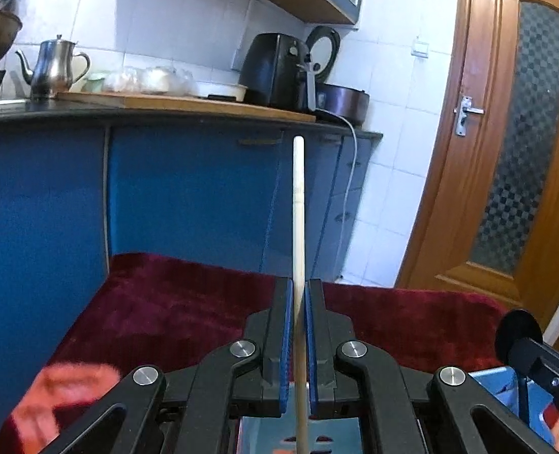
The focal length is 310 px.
dist the point at (504,197) to the point at (133,317) (m) ... 1.419
closest to lens, the point at (41,154) or the point at (83,155) ... point at (41,154)
the point at (328,240) distance from viewpoint (m) ... 1.304
viewer distance to the point at (464,65) (m) ... 1.062
